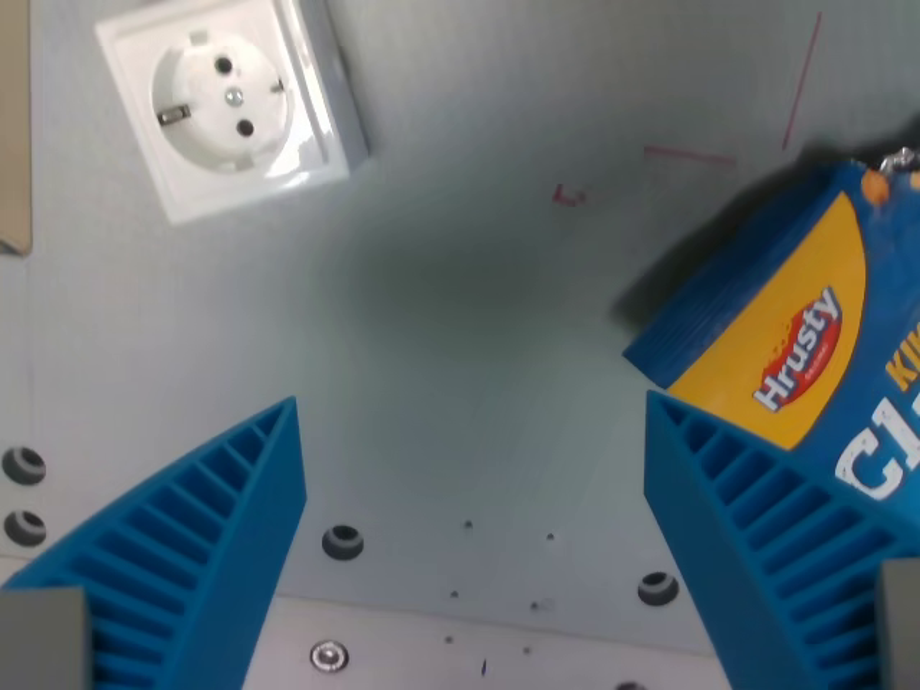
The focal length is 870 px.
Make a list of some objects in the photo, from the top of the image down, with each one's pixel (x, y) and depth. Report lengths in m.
- brown cardboard box: [7, 43]; 0.300 m
- white power socket: [227, 102]; 0.277 m
- blue snack bag: [801, 334]; 0.309 m

